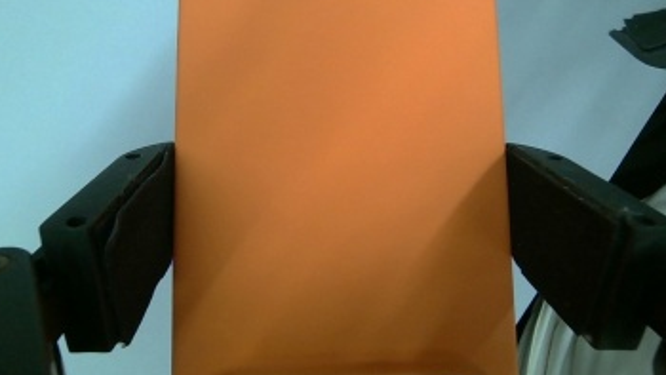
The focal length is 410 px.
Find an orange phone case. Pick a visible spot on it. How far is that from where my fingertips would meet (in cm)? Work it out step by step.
Where the fingertips would meet: at (348, 175), depth ~ 11.2 cm
Orange phone case: at (343, 296), depth ~ 8.3 cm
Forward = object depth - fingertip depth = 8.3 - 11.2 = -2.9 cm
Right of the fingertips ~ -0.4 cm
Down from the fingertips ~ 2.4 cm
Straight-line distance = sqrt(forward**2 + right**2 + down**2) = sqrt((-2.9)**2 + (-0.4)**2 + 2.4**2) = 3.8 cm
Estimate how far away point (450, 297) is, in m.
0.09
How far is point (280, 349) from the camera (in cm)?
8.1
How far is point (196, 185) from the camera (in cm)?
8.5
